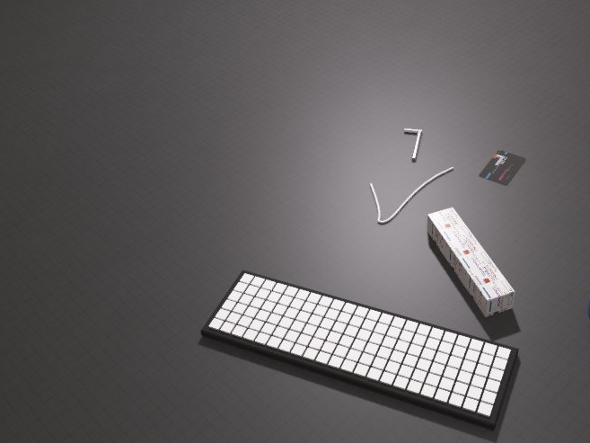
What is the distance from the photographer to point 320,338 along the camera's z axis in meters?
1.073

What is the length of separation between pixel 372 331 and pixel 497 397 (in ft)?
0.649

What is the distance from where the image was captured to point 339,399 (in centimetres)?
101.4

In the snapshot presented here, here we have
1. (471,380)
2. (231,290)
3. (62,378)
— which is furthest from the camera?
(231,290)

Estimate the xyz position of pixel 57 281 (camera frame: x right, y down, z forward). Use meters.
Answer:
(-0.379, 0.096, 1.229)

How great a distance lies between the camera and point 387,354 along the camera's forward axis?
1.039m

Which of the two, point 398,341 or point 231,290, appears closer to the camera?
point 398,341

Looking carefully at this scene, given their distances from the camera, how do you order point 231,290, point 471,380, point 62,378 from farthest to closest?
1. point 231,290
2. point 62,378
3. point 471,380

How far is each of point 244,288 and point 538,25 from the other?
977mm

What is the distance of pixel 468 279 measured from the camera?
3.651 ft

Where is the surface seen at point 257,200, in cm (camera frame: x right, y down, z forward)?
(-6.6, -3.6, 132.7)

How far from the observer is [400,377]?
100.9 cm

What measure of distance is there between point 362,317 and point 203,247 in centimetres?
31.0

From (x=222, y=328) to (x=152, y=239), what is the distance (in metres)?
0.255

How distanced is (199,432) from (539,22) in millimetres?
1209

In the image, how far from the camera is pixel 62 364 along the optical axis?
1105mm

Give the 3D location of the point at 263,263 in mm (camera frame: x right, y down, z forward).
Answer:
(-50, 67, 1213)

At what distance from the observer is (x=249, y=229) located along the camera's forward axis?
4.184ft

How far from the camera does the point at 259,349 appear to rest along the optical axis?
1.073 meters

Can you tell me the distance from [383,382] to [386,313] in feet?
0.399

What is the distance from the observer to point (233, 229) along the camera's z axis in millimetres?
1279
